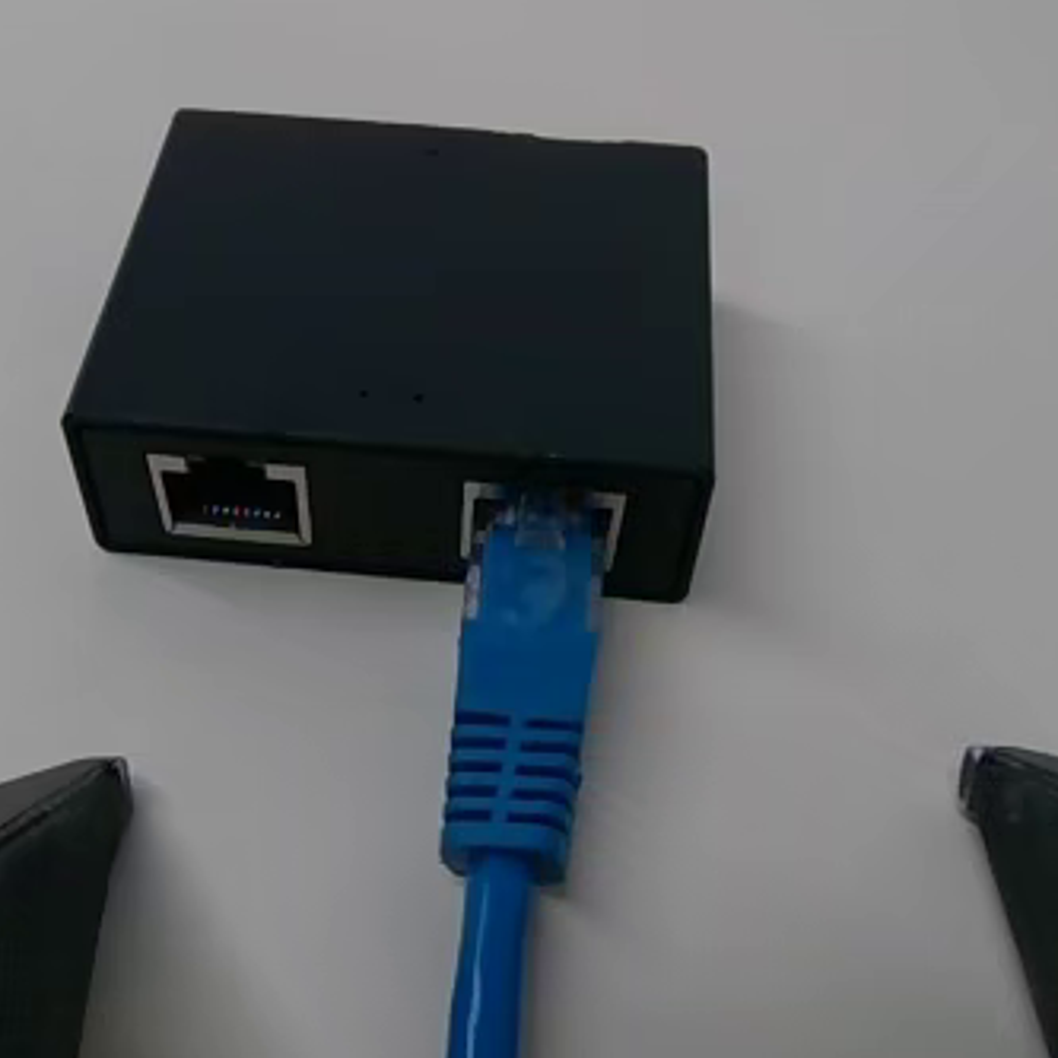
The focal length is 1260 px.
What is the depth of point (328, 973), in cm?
9.8
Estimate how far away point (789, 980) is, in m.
0.097
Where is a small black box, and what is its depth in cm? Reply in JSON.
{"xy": [370, 325], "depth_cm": 11.2}
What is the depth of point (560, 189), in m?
0.123
